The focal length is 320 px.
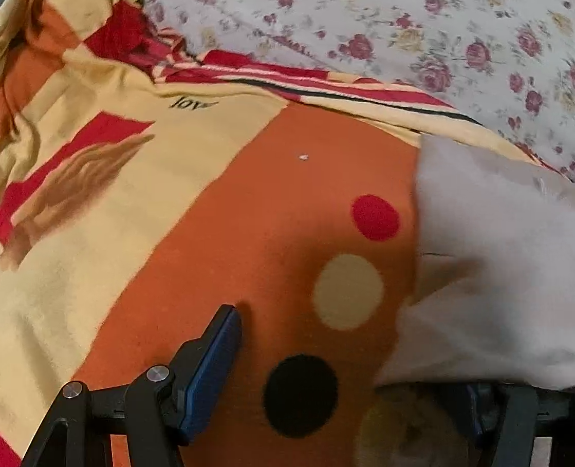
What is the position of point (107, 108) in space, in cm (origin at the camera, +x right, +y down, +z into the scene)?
(-18.0, -12.0, 25.7)

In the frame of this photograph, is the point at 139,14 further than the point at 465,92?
Yes

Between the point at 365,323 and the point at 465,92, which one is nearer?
the point at 365,323

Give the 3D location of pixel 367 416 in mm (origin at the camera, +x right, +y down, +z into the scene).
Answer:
(28, 68, 100)

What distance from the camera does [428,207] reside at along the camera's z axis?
16.3cm

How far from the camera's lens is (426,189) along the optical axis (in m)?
0.17

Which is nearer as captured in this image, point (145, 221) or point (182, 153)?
point (145, 221)

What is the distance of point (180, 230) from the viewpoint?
0.15m

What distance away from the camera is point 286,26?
0.27 meters

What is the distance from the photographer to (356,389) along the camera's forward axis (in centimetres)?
10.8

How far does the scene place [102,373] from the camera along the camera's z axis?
0.11 m

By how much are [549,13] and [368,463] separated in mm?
377

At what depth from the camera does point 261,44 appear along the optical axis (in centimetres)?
28.2

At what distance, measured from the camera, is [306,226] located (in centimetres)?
16.0

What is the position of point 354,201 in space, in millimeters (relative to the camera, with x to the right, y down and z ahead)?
(37, -18, 175)

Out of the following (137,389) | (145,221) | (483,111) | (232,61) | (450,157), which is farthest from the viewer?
(232,61)

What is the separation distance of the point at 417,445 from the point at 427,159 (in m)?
0.17

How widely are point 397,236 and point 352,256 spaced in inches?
1.21

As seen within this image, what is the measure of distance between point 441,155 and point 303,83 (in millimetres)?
141

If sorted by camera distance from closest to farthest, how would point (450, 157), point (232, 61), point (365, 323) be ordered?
point (365, 323), point (450, 157), point (232, 61)

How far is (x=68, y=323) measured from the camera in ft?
0.38

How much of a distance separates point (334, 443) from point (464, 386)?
0.05m

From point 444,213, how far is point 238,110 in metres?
0.17
